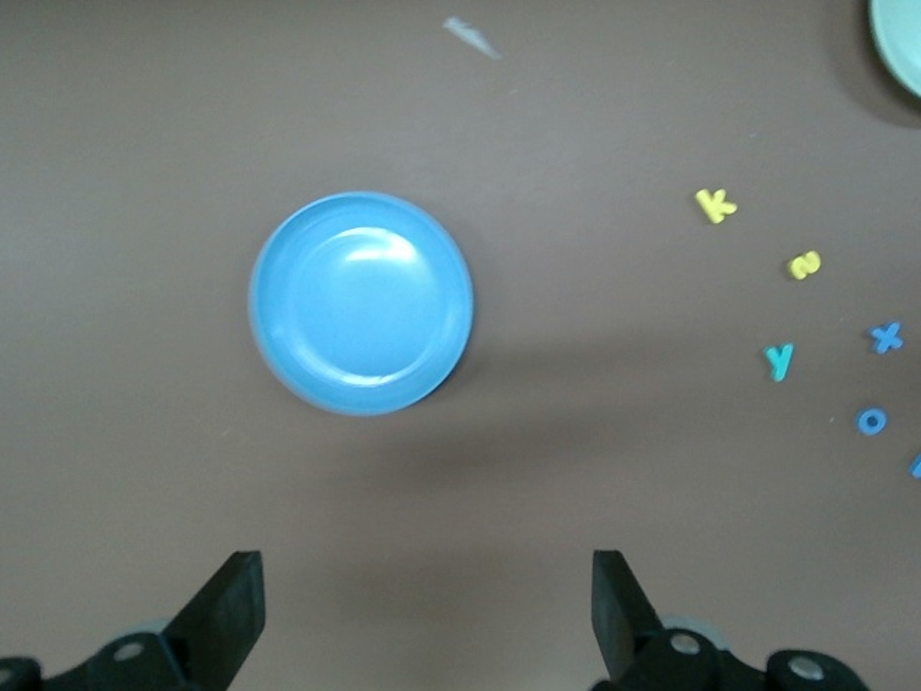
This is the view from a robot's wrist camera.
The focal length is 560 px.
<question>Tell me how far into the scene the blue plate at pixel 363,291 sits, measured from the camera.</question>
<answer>514 mm.</answer>
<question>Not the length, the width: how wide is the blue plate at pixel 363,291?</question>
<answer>202 mm.</answer>
